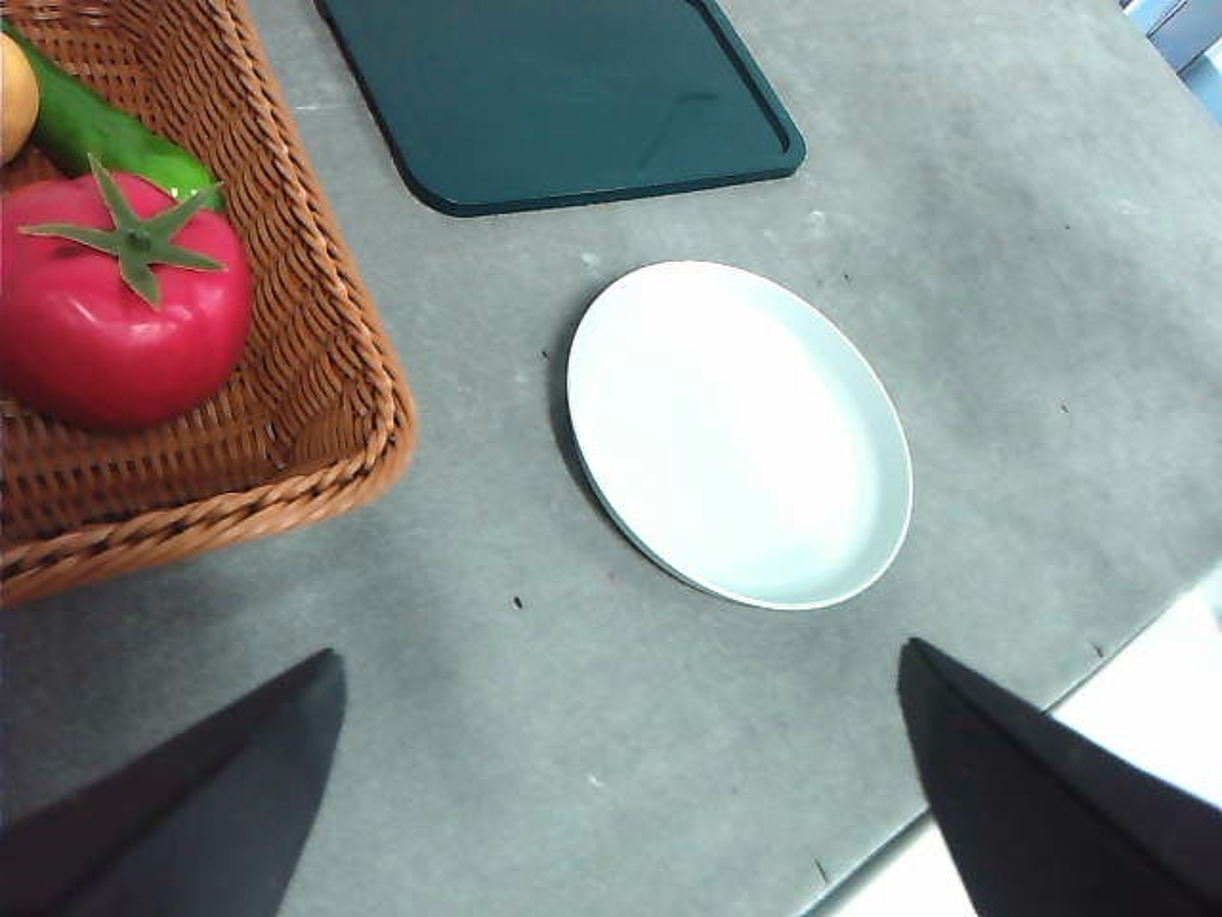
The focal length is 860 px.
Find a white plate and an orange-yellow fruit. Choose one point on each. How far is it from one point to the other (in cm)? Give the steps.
White plate: at (743, 430), depth ≈ 43.0 cm
Orange-yellow fruit: at (16, 98), depth ≈ 29.7 cm
Gap in the image plane ≈ 29.0 cm
Depth gap = 43.0 − 29.7 = 13.3 cm
Total distance = √(gap in the image plane² + depth gap²) = √(29.0² + 13.3²) = 31.9 cm
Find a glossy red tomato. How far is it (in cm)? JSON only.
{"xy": [115, 316], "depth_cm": 25.3}
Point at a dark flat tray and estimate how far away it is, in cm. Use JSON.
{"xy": [556, 98], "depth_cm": 48.4}
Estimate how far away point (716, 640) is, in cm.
37.4
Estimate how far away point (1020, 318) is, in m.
0.579
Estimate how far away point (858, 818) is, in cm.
36.3
